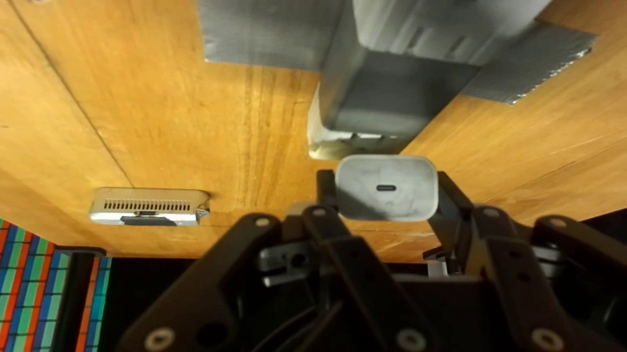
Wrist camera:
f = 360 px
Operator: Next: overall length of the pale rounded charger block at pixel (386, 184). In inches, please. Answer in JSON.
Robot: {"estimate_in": 1.6}
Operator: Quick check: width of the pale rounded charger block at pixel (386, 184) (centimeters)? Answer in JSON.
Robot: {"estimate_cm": 2.7}
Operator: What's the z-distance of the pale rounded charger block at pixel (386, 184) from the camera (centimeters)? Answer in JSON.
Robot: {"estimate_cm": 14.7}
